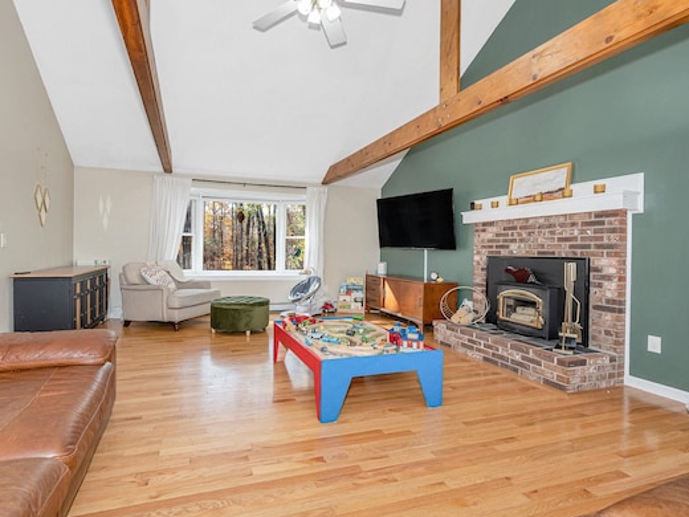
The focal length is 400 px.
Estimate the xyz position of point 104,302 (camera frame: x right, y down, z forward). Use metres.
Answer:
(-3.07, 0.56, 4.90)

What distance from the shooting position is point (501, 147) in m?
4.47

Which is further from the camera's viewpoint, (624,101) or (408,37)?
(408,37)

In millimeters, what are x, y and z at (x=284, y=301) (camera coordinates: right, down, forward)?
(-986, 689, 6413)

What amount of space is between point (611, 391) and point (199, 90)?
193 inches

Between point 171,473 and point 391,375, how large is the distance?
6.40ft

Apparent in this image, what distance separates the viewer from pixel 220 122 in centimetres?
504

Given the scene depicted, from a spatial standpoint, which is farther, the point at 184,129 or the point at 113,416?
the point at 184,129

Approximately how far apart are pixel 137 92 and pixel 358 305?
419 cm

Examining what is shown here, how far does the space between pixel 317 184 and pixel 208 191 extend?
1733 mm

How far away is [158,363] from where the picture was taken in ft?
11.1

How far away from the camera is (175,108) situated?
4704 millimetres

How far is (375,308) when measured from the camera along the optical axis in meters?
6.32

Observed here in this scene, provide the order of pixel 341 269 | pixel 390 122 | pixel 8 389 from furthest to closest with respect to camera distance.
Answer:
pixel 341 269
pixel 390 122
pixel 8 389

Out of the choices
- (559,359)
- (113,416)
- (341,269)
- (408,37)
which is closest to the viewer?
(113,416)

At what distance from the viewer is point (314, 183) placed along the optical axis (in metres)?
6.51

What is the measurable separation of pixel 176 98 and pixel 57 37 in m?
1.26

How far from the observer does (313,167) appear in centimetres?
616

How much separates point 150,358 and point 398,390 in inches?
87.4

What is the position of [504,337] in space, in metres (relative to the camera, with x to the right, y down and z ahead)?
(1.42, 0.70, 3.72)

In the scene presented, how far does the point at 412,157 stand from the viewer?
610 cm

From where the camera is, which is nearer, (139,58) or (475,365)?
(139,58)

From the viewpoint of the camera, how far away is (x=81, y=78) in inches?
159
